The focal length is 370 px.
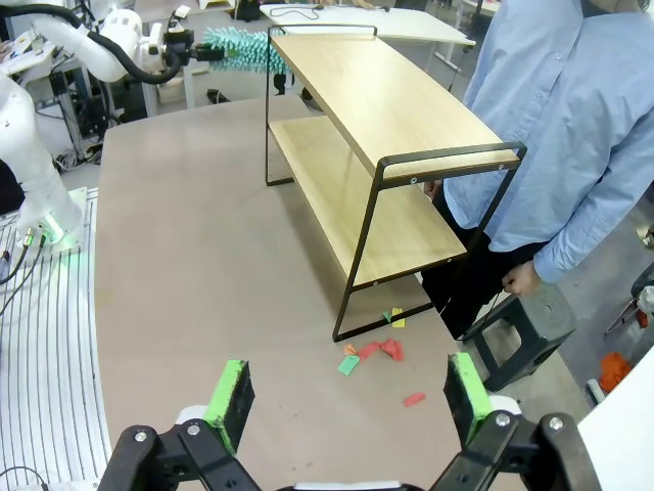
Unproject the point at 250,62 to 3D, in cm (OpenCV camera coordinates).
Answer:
(-17.7, -45.7, 78.4)

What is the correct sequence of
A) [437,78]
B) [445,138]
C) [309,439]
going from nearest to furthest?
[445,138], [309,439], [437,78]

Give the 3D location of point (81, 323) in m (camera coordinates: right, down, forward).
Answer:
(-0.545, 0.153, 0.689)

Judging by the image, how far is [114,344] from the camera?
542 millimetres

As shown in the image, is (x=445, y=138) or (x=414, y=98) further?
(x=414, y=98)

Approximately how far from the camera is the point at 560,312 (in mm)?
1226

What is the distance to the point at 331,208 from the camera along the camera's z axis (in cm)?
55.8

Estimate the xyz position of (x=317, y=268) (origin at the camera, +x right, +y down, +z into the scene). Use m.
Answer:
(-0.015, 0.025, 0.685)

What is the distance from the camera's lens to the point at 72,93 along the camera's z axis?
5.888 feet

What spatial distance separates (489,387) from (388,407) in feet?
3.658

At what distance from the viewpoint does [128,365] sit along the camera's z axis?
1.718ft

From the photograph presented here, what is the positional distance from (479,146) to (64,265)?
0.938m

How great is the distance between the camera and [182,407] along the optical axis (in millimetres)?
498

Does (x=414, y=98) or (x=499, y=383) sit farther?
(x=499, y=383)

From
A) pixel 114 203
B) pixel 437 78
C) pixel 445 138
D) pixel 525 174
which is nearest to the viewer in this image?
pixel 445 138

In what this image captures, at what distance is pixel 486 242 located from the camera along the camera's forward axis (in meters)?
0.821

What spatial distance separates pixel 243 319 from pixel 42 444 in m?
0.513

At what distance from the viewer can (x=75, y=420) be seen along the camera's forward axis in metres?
0.557

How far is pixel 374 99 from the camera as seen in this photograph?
1.414 feet

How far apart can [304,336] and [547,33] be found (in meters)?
0.693

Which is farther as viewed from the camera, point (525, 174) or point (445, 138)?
point (525, 174)

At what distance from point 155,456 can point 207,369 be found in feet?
1.623

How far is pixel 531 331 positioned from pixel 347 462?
3.342 ft
